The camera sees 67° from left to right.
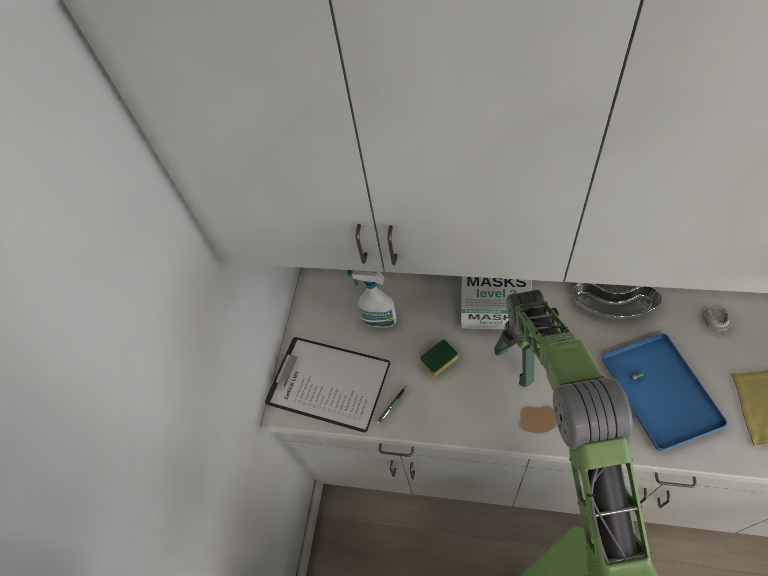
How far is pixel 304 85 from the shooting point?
0.868 metres

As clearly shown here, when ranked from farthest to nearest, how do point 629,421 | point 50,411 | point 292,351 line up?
point 292,351
point 629,421
point 50,411

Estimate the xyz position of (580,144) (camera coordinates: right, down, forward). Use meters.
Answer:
(0.304, -0.222, 0.891)

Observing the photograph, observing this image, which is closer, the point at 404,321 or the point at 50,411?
the point at 50,411

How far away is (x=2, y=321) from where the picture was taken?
0.748m

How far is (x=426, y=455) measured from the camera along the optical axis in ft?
5.734

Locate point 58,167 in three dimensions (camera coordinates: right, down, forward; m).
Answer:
(-0.468, -0.173, 0.829)

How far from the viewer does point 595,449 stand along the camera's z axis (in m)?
0.929

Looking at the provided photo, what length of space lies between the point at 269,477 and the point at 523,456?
774 millimetres

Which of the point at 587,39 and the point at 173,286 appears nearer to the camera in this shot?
the point at 587,39

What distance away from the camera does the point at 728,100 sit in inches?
31.05

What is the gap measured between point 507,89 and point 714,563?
6.698ft

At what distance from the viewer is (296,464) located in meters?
2.037

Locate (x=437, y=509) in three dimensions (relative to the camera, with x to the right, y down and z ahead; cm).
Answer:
(21.0, 87.1, 226.6)

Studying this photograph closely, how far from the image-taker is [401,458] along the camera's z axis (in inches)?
72.33

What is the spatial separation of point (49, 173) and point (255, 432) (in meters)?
1.009

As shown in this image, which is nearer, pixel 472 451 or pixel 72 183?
pixel 72 183

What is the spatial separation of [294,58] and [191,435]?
84.1 cm

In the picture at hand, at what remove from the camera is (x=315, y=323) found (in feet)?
5.928

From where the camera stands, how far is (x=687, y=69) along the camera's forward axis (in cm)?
75.8

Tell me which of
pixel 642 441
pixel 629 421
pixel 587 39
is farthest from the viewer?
pixel 642 441

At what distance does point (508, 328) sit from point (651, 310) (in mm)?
578

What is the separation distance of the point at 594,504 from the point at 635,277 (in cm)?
47.0
